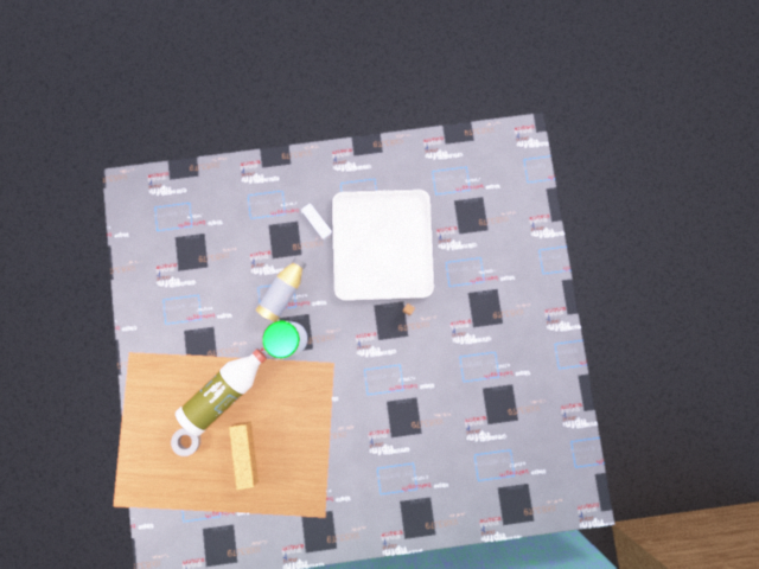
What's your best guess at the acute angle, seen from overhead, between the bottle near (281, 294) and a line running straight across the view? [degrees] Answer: About 59°.
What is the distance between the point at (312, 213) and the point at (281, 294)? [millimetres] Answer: About 193 mm.
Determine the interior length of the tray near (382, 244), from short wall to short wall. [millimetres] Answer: About 230 mm.
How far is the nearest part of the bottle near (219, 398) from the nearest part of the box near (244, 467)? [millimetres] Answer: About 30 mm.
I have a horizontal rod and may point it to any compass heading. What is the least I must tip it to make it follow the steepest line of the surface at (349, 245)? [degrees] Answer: About 0°.
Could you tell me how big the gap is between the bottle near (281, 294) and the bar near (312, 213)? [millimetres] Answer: About 68 mm.
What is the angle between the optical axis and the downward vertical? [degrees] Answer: About 6°.
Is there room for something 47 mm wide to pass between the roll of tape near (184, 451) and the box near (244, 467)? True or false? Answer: True.
